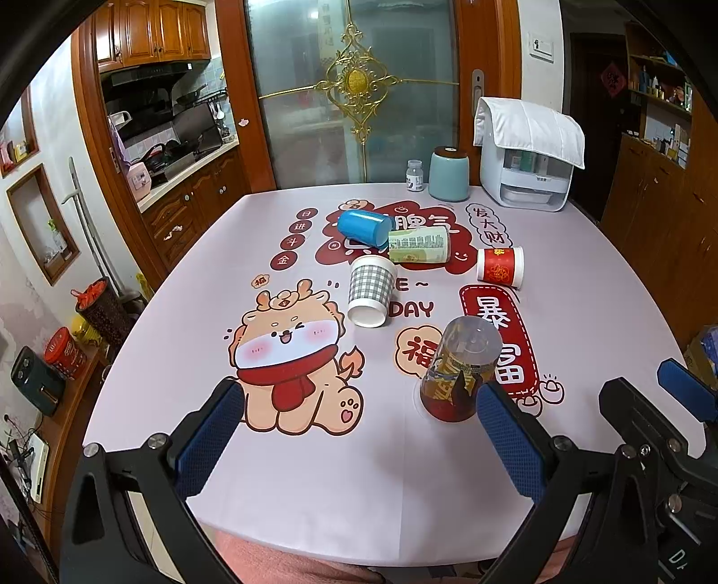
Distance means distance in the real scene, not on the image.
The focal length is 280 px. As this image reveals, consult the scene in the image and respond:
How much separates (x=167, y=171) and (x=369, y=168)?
1335mm

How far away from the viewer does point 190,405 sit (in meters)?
0.321

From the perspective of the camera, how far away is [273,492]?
0.243 metres

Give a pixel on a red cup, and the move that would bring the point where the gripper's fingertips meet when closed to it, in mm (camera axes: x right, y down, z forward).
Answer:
[501, 267], offset (232, -94, 271)

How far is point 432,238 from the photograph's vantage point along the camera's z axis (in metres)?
0.447

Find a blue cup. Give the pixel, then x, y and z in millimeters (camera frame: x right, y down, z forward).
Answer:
[365, 228], at (15, -143, 506)

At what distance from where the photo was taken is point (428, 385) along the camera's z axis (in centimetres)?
27.4

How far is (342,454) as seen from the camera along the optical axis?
0.274 metres

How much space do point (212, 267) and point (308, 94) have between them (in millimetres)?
579

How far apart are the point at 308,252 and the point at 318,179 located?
436 mm

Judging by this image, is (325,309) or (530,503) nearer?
(530,503)

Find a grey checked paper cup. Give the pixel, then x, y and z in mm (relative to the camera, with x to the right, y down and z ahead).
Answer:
(371,288), at (20, -22, 373)

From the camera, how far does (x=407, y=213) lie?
637mm

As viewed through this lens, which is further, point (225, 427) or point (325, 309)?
point (325, 309)

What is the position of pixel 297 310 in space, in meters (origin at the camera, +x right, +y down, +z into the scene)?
(-0.096, 0.009, 0.437)

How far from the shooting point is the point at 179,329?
0.427 metres

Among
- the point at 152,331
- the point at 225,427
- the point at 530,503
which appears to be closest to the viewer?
the point at 225,427

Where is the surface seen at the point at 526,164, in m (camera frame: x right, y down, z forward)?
(0.451, -0.374, 0.564)

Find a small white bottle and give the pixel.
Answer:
(415,176)

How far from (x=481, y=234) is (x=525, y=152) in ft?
0.974

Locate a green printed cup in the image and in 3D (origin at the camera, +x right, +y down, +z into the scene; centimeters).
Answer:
(420, 245), at (10.7, -10.0, 45.2)

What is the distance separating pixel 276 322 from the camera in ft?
1.381

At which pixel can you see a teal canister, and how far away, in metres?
(449,174), 0.620 metres
